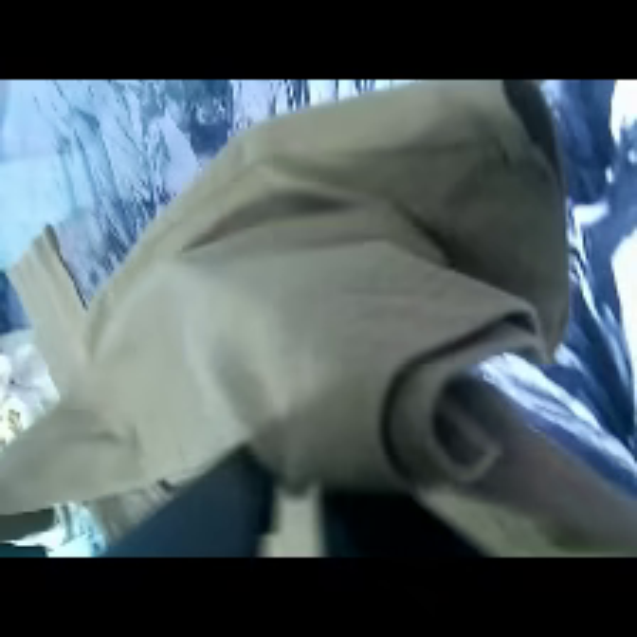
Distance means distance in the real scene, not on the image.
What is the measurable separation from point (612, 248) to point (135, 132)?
27.6 centimetres

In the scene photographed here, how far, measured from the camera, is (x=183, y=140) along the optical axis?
334 millimetres

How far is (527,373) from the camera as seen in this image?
21.0cm

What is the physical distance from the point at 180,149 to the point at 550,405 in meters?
0.226

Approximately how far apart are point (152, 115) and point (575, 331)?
0.253 m

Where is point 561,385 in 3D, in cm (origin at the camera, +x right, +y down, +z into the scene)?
(8.7, 1.0, 20.1)

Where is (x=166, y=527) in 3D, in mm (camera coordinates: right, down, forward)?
(-17, 27, 100)

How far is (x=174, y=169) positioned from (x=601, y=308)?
23.5 centimetres

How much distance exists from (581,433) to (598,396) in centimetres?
1.5

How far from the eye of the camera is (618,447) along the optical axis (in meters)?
0.192

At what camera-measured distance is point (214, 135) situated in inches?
12.19

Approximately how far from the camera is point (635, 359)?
0.183 meters

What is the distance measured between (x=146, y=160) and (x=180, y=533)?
1.020 ft

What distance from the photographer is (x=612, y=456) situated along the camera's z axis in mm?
195

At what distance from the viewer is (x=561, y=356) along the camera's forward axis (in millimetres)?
198

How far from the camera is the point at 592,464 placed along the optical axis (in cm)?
20.1

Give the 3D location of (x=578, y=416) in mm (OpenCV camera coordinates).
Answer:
(92, 19, 199)

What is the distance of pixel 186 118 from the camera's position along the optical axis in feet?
1.066
